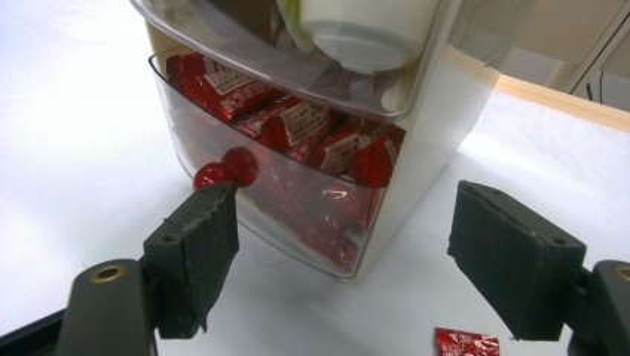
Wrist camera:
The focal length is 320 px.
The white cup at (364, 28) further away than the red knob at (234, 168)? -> no
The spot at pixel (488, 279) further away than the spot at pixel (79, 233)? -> no
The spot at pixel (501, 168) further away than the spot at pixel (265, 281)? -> yes
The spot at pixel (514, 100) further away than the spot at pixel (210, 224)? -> yes
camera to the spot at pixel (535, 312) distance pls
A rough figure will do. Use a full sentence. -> The distance between the camera and the spot at pixel (535, 312) comes out to 68 mm.
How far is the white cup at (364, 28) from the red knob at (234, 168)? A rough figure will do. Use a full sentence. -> Measured in 3D, the distance from the white cup at (364, 28) to the red knob at (234, 168) is 76 mm.
